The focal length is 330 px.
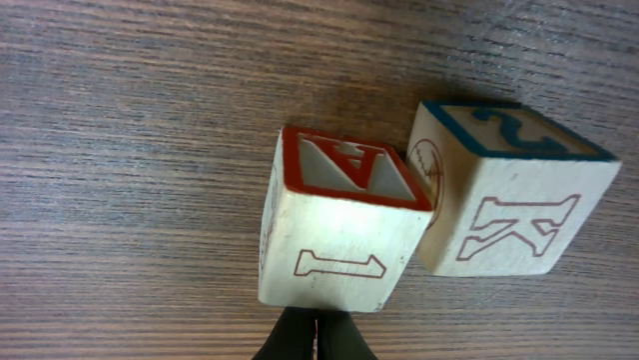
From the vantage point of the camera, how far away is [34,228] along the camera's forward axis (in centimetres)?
9.0

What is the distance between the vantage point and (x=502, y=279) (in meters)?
0.122

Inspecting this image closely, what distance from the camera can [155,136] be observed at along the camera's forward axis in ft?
0.258

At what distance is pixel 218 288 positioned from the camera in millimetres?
110

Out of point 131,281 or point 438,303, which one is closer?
point 131,281

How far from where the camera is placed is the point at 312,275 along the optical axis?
6.7cm

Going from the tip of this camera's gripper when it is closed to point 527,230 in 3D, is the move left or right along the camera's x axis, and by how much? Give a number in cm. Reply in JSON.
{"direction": "right", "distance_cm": 4.3}

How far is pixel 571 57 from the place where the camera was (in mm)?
77

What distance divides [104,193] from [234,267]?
0.044m

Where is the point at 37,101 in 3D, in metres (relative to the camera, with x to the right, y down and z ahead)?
(-0.062, -0.017, 0.072)

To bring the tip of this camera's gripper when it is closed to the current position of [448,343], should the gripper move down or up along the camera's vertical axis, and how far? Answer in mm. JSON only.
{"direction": "down", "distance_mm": 39}

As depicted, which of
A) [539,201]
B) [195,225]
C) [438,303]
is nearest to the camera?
[539,201]

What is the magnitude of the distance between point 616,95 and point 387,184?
70 millimetres

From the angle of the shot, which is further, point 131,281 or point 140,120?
point 131,281

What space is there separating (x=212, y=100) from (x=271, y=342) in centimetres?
5.3

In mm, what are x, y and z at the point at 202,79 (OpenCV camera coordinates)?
(-26, -22, 72)

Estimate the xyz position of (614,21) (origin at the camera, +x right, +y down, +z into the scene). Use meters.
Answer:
(0.068, -0.036, 0.073)

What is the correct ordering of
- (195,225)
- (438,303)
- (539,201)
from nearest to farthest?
(539,201) → (195,225) → (438,303)

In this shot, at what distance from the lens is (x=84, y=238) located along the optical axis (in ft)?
0.307

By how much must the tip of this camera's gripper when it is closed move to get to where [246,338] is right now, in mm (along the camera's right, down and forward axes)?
(-28, 29, 34)

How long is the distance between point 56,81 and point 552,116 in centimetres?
12.0

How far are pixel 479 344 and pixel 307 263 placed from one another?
0.417 ft

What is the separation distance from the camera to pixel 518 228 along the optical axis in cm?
6.5

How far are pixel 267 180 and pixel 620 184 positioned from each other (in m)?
0.109

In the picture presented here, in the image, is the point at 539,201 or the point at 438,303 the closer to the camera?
the point at 539,201

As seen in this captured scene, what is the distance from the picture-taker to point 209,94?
0.074 meters

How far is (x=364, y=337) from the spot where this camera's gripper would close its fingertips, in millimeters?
56
